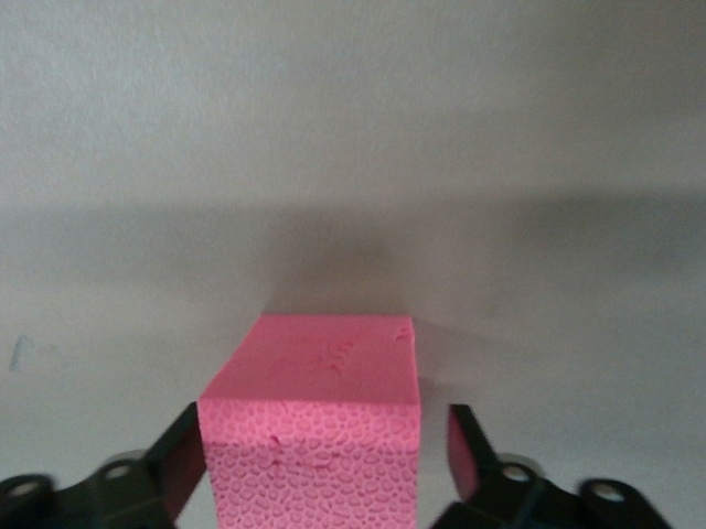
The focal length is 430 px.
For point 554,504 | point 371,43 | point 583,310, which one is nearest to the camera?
point 554,504

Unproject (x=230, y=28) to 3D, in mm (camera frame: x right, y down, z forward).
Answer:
(-42, -80, 141)

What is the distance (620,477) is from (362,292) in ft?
0.45

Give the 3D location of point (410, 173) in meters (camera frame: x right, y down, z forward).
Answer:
(0.019, -0.034, 0.151)

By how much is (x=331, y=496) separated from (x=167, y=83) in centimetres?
14.4

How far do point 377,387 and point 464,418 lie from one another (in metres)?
0.04

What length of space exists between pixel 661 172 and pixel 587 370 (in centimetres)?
7.8

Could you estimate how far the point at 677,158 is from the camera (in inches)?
5.65

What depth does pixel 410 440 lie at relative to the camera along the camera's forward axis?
0.365ft

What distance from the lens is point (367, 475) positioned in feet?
0.38

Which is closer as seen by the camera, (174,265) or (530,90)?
(530,90)

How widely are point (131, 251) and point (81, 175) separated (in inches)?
1.30

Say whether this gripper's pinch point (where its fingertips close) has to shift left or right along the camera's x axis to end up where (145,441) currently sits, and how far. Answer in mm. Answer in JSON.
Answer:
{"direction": "left", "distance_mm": 85}

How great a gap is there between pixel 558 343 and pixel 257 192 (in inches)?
5.06

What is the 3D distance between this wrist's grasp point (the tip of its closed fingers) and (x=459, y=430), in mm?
54

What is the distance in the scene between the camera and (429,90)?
143 mm

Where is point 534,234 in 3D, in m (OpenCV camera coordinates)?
(0.064, -0.013, 0.154)

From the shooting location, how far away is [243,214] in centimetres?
15.9

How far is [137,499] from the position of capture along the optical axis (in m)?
0.09

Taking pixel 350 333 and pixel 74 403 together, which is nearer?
pixel 350 333

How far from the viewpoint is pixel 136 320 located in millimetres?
175

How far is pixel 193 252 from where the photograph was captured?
6.49 inches

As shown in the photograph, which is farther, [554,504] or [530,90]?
[530,90]

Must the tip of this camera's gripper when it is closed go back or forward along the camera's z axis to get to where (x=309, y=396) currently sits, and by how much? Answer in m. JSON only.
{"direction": "back", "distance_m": 0.050}

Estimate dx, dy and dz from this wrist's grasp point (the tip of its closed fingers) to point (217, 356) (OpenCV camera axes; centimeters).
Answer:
(-4.7, -2.6, 1.2)

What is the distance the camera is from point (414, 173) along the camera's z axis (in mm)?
151

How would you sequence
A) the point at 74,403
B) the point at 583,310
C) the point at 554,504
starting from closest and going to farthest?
the point at 554,504 < the point at 583,310 < the point at 74,403
